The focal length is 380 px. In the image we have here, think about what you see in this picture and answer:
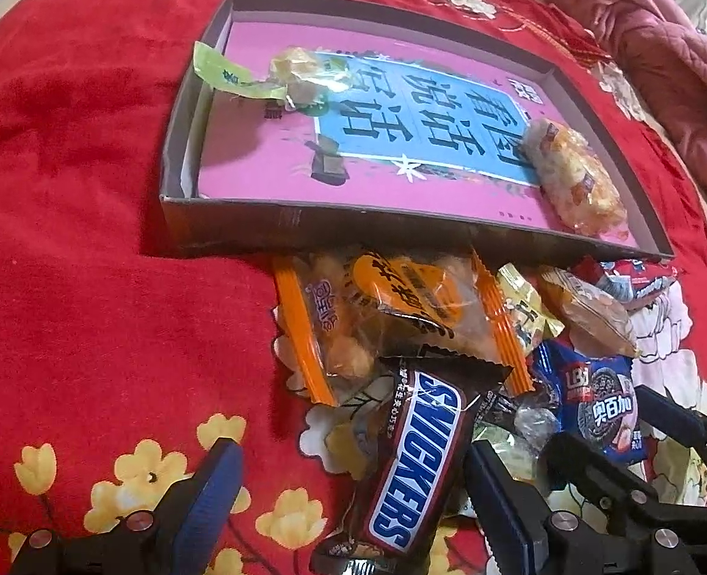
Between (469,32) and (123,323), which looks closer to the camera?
(123,323)

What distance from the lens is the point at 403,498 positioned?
9.5cm

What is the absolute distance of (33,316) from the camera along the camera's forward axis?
0.10m

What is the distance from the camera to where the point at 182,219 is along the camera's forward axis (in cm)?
12.1

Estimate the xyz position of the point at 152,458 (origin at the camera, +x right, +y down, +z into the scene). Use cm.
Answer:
(-6.4, 5.2, 9.8)

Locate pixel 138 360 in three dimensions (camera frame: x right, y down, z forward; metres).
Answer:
(-0.073, 0.022, 0.112)

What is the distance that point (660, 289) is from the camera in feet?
0.59

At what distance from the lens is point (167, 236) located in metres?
0.14

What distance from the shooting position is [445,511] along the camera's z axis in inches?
4.09

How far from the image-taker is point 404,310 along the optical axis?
0.11 metres

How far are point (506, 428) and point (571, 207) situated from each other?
0.14 meters

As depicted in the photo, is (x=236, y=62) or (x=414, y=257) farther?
(x=236, y=62)

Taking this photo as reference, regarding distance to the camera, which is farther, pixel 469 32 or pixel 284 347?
pixel 469 32

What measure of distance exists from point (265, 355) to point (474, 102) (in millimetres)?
232

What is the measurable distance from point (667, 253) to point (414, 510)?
246 millimetres

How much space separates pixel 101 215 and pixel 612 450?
0.822ft

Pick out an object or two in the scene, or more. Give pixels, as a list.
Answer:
- red blanket (29, 270)

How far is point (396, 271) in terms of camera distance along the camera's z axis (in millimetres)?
136
